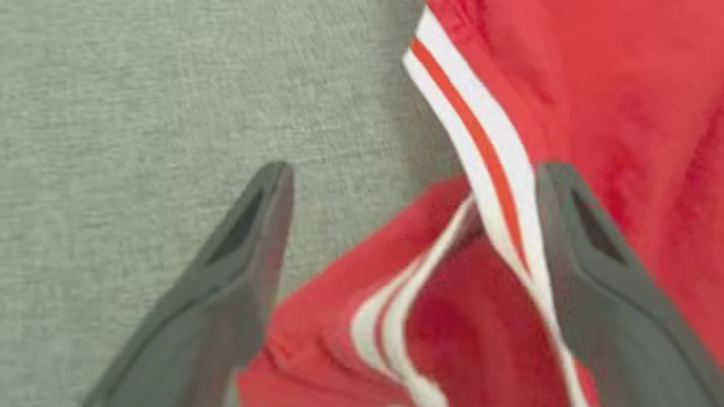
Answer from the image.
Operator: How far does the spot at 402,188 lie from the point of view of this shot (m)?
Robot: 0.168 meters
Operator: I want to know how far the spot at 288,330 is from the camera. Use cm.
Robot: 14.4 centimeters
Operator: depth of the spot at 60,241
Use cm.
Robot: 15.8 centimeters
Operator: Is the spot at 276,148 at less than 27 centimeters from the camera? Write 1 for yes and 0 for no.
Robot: 1
